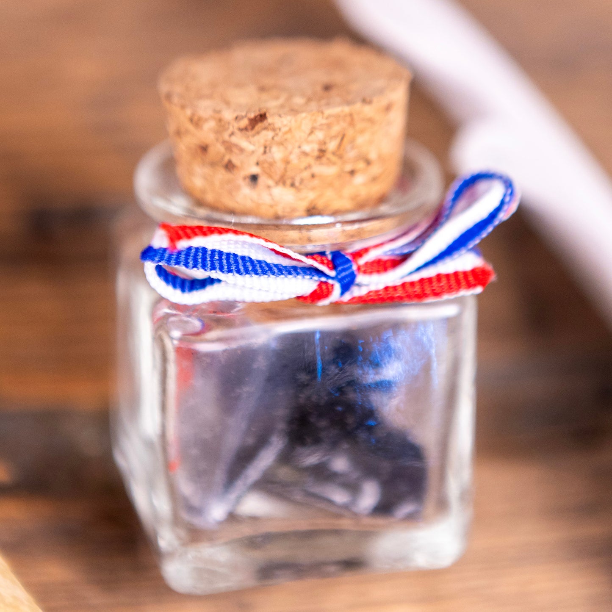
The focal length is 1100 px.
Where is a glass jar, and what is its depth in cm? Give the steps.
Position in the image: (294, 408)
Opposite edges: (144, 158), (389, 571)
Span in pixels = sqrt((389 - 144)^2 + (571 - 158)^2) = 480 px
Actual span: about 5.5 cm
Distance from the camera = focal length * actual span / span in pixels = 1100 * 5.5 / 480 = 12.6 cm
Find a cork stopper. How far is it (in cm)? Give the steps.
Position in the image: (287, 126)
Opposite edges: (167, 125), (404, 128)
Span in pixels = sqrt((404 - 167)^2 + (128 - 125)^2) = 237 px
Actual span: about 2.5 cm
Distance from the camera = focal length * actual span / span in pixels = 1100 * 2.5 / 237 = 11.6 cm
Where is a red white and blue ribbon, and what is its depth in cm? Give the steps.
Position in the image: (336, 273)
Opposite edges: (149, 279), (513, 209)
Span in pixels = sqrt((513 - 149)^2 + (279 - 209)^2) = 371 px
Actual span: about 4.0 cm
Distance from the camera = focal length * actual span / span in pixels = 1100 * 4.0 / 371 = 11.9 cm
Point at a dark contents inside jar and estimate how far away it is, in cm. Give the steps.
Position in the image: (304, 425)
Opposite edges: (177, 448), (429, 375)
Span in pixels = sqrt((429 - 177)^2 + (448 - 375)^2) = 262 px
Actual span: about 3.0 cm
Distance from the camera = focal length * actual span / span in pixels = 1100 * 3.0 / 262 = 12.6 cm
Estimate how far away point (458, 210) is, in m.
0.13
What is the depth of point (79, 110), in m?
0.16
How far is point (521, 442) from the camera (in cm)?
14.9
